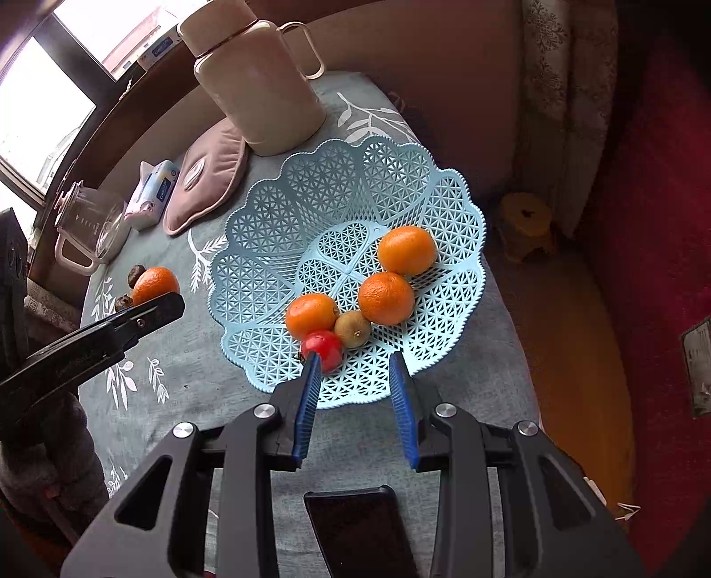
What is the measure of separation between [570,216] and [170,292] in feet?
3.39

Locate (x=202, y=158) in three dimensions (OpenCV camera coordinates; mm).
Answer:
(-229, -204, 334)

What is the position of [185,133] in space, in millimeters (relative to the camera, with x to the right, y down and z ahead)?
(-379, -358, 457)

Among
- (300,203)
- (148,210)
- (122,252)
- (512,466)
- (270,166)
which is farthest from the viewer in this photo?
(122,252)

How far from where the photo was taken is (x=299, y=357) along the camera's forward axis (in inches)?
7.93

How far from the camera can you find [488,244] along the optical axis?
0.91 m

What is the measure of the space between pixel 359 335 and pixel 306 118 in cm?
29.6

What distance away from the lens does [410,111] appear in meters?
0.57

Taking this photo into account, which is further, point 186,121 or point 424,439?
point 186,121

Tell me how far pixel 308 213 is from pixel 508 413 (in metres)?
0.24

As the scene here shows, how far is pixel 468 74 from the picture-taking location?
0.47 meters

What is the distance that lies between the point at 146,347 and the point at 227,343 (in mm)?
231

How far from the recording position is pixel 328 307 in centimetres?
19.9

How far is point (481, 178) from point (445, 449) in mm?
970

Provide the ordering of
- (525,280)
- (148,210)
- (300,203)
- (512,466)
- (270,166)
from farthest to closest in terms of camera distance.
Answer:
(525,280) > (148,210) > (270,166) > (300,203) > (512,466)

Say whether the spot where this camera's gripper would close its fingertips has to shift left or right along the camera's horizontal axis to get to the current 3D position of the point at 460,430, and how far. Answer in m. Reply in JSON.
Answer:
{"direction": "right", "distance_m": 0.030}

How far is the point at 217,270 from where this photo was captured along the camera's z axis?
21.9 centimetres

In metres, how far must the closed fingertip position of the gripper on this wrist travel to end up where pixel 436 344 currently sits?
0.06

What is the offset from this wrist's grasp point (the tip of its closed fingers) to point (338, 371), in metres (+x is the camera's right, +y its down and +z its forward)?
(-0.011, 0.019, 0.059)

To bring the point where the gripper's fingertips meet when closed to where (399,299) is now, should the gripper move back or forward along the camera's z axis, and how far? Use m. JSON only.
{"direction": "forward", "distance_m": 0.051}

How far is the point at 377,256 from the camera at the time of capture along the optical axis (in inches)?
9.02

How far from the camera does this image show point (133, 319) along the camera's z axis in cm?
11.8

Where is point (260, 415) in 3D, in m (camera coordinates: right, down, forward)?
(-0.028, 0.038, 0.075)

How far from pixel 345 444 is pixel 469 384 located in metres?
0.10

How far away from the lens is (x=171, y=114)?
1.327 ft

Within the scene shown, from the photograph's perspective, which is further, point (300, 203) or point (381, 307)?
point (300, 203)

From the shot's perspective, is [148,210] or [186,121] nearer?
[148,210]
